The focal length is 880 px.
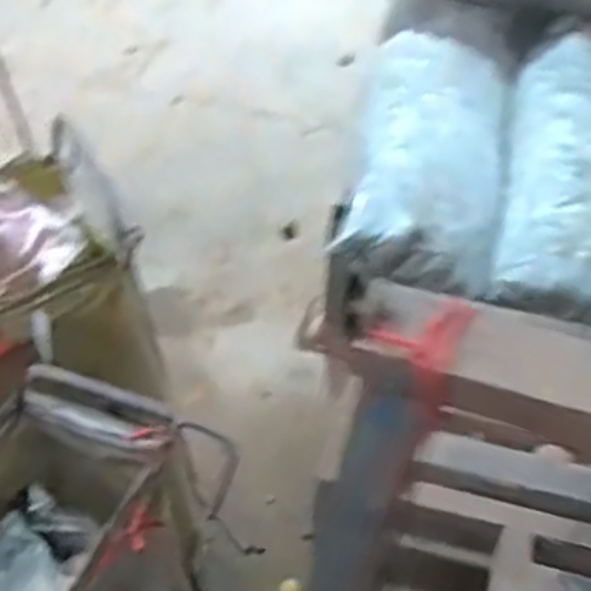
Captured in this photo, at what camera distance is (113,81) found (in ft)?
6.910

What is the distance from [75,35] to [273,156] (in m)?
0.569

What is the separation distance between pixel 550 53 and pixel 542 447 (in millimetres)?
783

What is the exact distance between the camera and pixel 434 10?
6.027 ft

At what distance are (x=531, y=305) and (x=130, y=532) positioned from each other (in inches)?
33.77

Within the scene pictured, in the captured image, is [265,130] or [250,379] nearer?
[250,379]

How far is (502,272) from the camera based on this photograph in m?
1.453

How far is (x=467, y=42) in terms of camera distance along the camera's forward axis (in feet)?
5.651

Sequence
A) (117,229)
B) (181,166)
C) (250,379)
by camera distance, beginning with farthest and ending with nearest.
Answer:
(181,166)
(250,379)
(117,229)

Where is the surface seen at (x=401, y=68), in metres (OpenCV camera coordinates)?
(0.194, -0.401, 1.699)

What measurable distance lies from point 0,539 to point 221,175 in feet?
4.276

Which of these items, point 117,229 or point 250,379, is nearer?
point 117,229

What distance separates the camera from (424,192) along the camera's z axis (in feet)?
4.907

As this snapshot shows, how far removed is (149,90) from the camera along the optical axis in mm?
2111

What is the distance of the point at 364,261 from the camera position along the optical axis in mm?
1470

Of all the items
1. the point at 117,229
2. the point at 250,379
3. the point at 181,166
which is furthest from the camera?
the point at 181,166

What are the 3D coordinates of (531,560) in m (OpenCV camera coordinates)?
(0.310, 0.346, 1.109)

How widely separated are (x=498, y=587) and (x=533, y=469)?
0.203 meters

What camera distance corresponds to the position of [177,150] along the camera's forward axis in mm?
2041

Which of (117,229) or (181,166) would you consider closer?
(117,229)

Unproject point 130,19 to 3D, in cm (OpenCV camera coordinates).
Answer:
(-42.1, -68.3, 240.0)

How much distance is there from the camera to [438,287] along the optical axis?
1.465 metres

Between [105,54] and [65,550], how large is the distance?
157.1cm
